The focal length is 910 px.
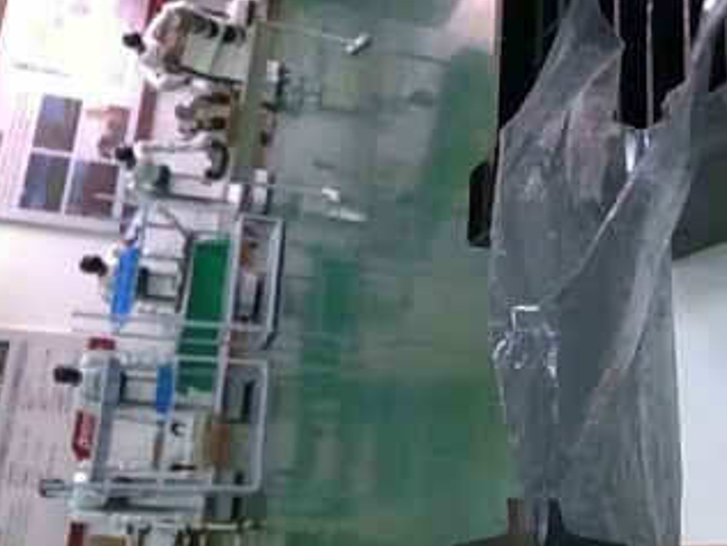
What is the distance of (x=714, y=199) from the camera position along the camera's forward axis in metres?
0.515

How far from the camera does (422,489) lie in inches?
138.56

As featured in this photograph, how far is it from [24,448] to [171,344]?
1548 mm

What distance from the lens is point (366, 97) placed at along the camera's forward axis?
5.182m

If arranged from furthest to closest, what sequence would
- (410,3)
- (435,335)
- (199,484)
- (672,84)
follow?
(199,484)
(410,3)
(435,335)
(672,84)

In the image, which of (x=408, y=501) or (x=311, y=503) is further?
(x=311, y=503)

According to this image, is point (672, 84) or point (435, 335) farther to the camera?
point (435, 335)

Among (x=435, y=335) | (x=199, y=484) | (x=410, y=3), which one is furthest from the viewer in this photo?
(x=199, y=484)

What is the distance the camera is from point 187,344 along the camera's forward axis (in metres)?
6.757

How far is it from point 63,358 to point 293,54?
3055 millimetres

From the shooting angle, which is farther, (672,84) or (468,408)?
(468,408)

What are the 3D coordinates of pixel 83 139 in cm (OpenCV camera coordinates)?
(-234.5, -115.4, 804.8)

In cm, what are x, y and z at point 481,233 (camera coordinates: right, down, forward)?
(8.5, -2.8, 63.9)

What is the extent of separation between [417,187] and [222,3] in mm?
5250

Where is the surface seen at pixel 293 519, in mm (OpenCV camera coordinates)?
(-386, 1435, 5550)

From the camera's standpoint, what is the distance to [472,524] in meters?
3.004

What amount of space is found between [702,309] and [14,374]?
24.656 feet

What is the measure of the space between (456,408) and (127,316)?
12.431 feet

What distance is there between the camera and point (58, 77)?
26.576ft

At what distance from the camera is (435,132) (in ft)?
12.725

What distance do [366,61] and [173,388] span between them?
110.06 inches

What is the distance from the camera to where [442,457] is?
10.967ft

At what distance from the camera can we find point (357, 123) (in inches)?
210.63
